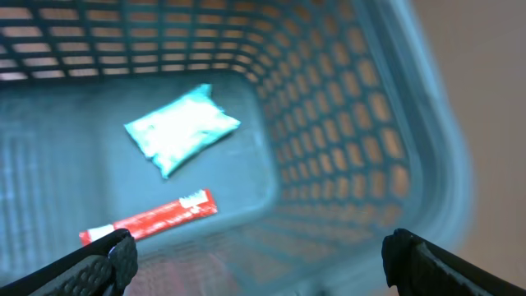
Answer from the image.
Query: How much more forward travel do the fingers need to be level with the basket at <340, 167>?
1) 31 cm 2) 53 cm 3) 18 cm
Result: 3
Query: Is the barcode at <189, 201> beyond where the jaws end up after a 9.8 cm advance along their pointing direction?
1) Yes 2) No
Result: 1
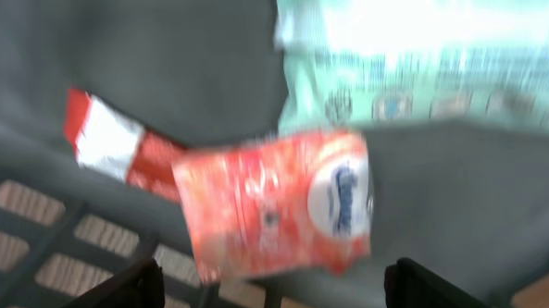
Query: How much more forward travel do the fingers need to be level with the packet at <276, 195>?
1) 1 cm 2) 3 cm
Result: 2
